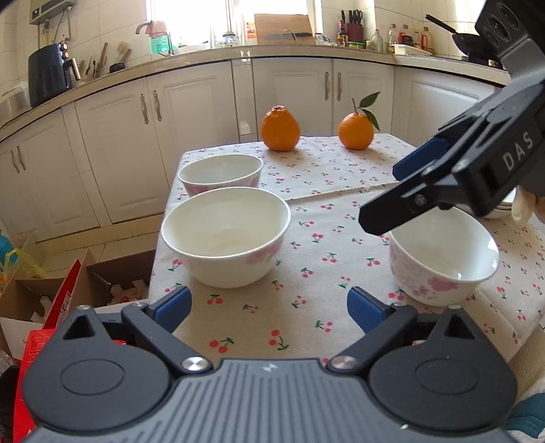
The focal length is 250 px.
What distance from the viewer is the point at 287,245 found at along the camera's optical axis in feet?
0.862

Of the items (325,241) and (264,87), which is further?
(264,87)

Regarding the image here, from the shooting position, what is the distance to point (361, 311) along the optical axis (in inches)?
4.58

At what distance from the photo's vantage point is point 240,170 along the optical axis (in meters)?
0.348

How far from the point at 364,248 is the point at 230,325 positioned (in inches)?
6.05

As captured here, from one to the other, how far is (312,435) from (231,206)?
0.234 m

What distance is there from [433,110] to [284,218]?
43.99 inches

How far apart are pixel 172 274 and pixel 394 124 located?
4.537 ft

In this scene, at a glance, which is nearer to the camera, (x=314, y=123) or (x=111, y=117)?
(x=111, y=117)

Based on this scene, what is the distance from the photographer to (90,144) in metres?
0.923

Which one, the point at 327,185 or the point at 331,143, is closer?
the point at 327,185

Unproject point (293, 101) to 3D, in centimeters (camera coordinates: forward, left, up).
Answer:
(106.2, -10.7, 58.6)

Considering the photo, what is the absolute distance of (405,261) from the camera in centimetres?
16.2

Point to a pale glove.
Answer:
(523, 204)

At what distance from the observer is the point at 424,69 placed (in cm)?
83.3

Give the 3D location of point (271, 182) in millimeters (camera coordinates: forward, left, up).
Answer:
(390, -2, 73)

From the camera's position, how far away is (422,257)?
22.6cm

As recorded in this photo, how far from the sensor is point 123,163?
1.024 m
